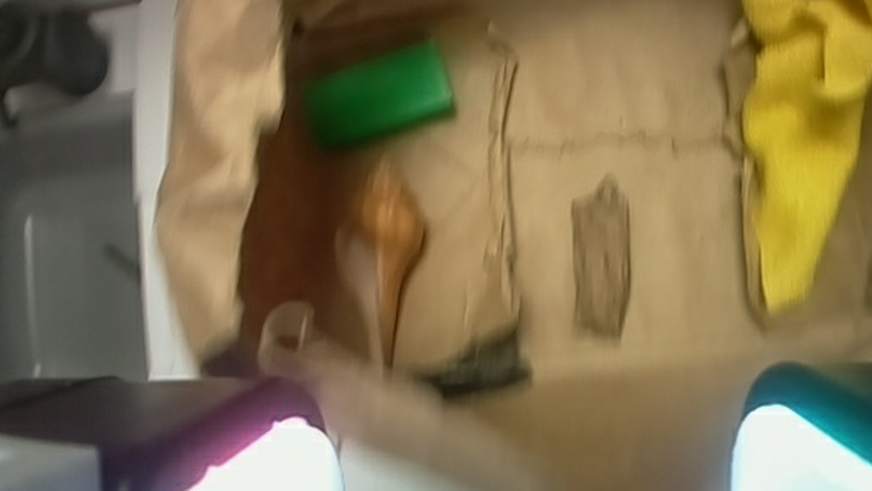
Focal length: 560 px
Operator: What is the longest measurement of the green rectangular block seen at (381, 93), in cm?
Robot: roughly 6.4cm
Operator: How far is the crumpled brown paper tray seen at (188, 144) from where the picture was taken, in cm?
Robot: roughly 14.4cm
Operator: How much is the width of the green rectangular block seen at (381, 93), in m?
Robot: roughly 0.035m
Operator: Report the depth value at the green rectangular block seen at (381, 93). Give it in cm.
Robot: roughly 24.2cm
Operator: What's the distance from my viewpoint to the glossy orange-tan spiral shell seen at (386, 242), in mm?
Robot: roughly 227mm
